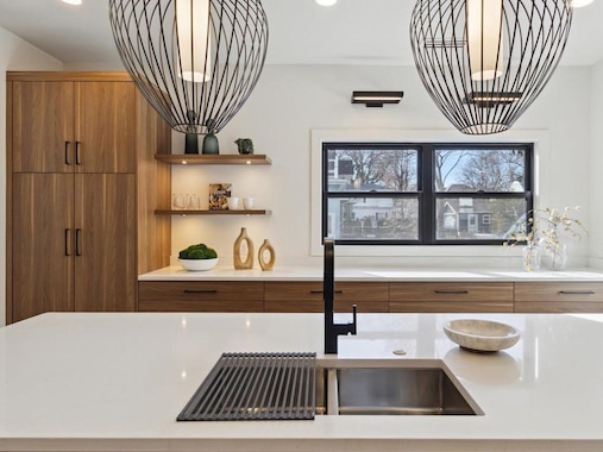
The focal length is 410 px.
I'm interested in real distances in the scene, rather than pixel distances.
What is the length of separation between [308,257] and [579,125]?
2.51m

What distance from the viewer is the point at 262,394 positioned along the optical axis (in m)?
1.05

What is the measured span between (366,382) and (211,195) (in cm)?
248

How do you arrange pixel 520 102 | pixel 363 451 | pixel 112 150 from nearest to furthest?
pixel 363 451 → pixel 520 102 → pixel 112 150

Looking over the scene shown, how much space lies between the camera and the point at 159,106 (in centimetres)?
112

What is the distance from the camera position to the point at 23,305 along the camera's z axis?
299cm

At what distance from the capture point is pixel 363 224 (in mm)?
3536

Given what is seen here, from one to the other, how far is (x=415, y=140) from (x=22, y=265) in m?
3.05

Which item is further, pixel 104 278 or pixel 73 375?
pixel 104 278

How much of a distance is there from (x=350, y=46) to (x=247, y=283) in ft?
6.17

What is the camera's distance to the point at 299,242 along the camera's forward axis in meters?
3.46

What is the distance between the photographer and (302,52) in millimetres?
3163

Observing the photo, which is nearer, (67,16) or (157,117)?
(67,16)

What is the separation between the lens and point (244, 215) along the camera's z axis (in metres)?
3.47

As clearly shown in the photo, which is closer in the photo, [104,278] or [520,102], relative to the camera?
[520,102]

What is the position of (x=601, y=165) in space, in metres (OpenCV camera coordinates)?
(2.38, -0.48, 3.10)

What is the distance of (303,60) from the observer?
3.31 metres

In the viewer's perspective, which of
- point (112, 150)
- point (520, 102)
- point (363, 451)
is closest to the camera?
point (363, 451)

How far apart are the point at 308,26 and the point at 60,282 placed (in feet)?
7.95

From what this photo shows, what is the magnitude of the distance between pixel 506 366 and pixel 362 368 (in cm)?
43

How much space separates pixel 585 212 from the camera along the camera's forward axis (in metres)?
3.26

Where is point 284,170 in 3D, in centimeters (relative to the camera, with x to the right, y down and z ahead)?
(-13, -46, 344)

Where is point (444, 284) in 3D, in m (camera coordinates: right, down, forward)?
(0.99, 0.41, 2.81)
